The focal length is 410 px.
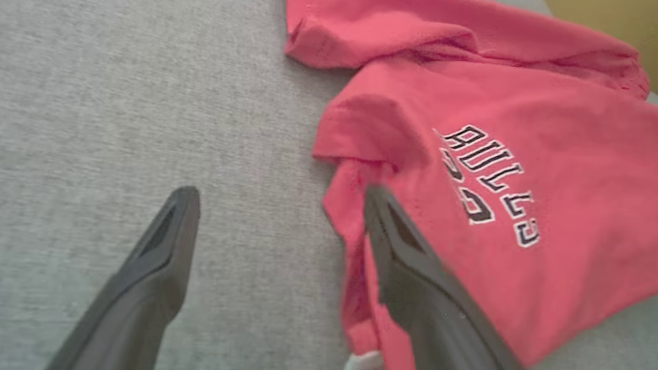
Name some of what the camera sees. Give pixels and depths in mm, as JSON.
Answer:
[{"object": "shorts", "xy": [524, 197], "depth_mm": 176}]

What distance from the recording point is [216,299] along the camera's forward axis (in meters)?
0.118

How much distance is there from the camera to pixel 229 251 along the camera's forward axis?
12.7cm

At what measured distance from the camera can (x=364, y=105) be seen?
0.499 ft

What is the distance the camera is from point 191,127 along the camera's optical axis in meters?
0.144

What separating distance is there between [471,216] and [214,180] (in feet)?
0.304

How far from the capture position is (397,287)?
0.086 metres

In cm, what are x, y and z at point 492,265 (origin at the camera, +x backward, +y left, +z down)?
(-14.8, -5.5, 2.7)

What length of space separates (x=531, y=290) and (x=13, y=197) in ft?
0.548

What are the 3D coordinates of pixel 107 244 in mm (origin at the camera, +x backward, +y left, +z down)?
(-110, 62, 17)

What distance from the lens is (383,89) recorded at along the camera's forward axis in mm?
155

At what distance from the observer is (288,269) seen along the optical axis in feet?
0.439

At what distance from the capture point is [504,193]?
6.75 inches

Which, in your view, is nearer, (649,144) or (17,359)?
(17,359)

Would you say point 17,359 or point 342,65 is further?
point 342,65

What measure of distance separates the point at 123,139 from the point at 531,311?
14.9 centimetres
